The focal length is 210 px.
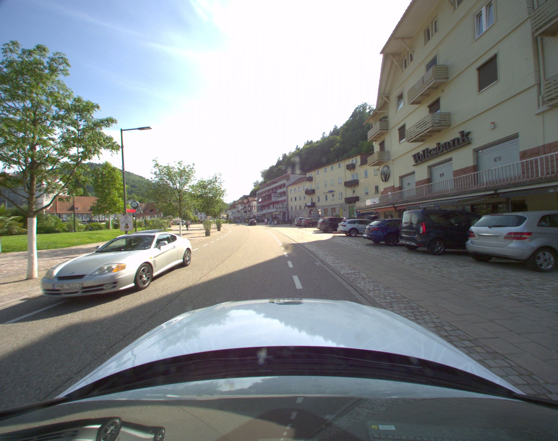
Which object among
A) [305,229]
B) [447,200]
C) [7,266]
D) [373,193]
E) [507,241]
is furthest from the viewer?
[373,193]

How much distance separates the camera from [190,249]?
779cm

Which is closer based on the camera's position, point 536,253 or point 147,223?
point 536,253

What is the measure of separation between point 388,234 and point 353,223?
6.63 meters

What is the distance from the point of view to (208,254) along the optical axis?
10.0 metres

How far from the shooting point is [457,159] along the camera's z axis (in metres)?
14.5

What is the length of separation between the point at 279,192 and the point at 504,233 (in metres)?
73.1

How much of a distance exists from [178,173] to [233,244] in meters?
7.05

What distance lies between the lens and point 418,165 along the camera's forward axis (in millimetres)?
18560

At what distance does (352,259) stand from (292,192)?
6201cm

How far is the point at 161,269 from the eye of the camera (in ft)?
18.9

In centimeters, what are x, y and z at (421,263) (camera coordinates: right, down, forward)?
(446, 139, 671)

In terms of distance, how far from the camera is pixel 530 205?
10.4 meters

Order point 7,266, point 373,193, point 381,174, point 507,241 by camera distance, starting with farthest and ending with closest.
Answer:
point 373,193 > point 381,174 > point 7,266 > point 507,241

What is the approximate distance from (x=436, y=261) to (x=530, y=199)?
328 inches

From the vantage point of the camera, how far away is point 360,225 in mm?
17276

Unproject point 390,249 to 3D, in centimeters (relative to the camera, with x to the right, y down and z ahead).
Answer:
(496, 139, 965)

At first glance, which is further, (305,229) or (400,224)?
(305,229)

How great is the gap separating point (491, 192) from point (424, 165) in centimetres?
883

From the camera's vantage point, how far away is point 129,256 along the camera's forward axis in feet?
16.8

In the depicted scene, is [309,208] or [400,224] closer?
[400,224]

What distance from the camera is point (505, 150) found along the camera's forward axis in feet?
38.3

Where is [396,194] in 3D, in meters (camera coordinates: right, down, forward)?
(9.74, -2.05, 17.93)
